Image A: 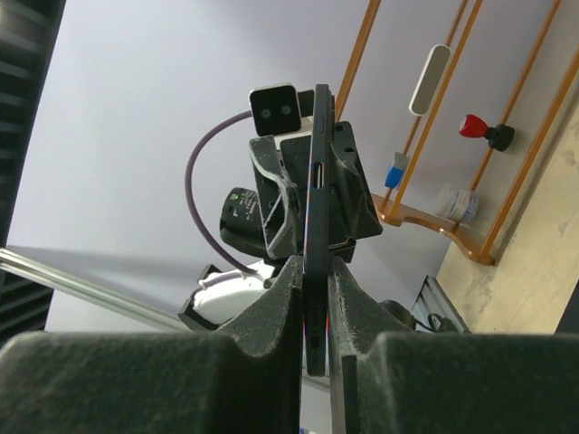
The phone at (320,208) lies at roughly 13.7 cm from the camera.
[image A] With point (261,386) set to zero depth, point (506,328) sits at 40.0 cm.
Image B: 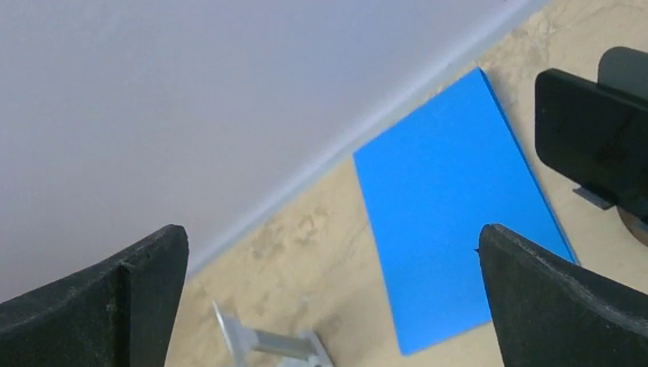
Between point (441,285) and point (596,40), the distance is 24.3 cm.
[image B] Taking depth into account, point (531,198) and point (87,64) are 42.2 cm apart.
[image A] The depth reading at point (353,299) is 9.8 cm.
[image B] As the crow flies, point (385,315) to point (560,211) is 17.5 cm.
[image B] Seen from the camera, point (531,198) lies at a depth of 38.4 cm.
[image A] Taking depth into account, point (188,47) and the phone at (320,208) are 77.4 cm apart.
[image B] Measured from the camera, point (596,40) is 40.6 cm away.
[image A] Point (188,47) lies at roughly 80.2 cm from the camera.
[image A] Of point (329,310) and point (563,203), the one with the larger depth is point (563,203).
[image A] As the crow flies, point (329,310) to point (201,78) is 80.0 cm.
